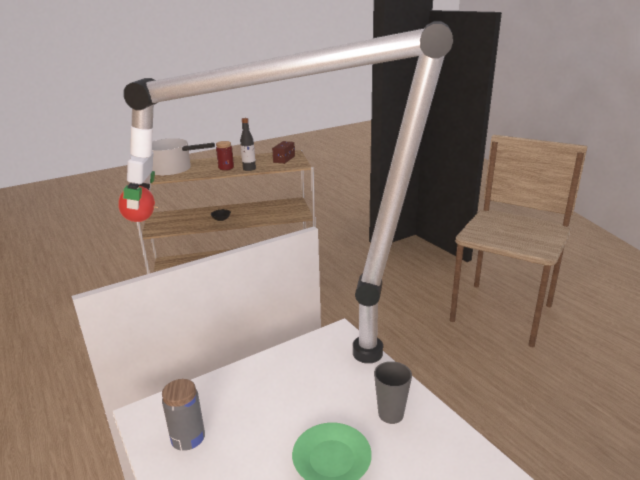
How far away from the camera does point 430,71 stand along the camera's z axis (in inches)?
35.72

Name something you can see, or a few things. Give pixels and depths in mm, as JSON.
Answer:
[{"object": "cup", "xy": [392, 395], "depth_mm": 1000}, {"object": "plate", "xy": [331, 453], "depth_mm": 979}]

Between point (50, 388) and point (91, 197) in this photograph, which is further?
point (91, 197)

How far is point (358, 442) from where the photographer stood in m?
0.991

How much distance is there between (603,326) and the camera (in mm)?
2470

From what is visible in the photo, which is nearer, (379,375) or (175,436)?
(175,436)

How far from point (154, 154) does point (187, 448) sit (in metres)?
1.549

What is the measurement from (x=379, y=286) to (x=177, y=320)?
1.698 feet

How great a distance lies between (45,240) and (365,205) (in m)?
2.293

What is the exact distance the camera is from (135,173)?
3.601 ft

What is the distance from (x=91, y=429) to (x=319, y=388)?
127.9 centimetres

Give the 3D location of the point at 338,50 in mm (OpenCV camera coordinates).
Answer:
(34, -347, 930)

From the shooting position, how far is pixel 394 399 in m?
1.006

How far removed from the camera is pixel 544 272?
2.172 m

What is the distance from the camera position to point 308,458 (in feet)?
3.178

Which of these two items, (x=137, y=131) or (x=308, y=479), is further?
(x=137, y=131)

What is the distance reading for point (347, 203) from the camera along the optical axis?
3.951 m

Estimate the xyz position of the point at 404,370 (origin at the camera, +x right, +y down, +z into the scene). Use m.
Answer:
(0.174, 0.268, 1.044)
